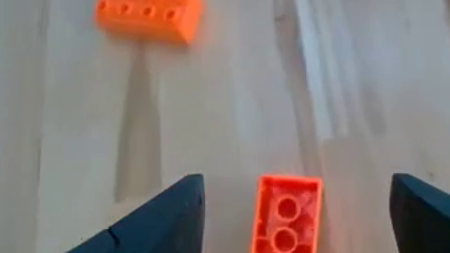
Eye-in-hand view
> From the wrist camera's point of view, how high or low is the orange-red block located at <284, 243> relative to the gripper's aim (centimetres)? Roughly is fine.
I'd say 8 centimetres down.
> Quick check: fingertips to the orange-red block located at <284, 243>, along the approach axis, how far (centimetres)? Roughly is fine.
Approx. 8 centimetres.
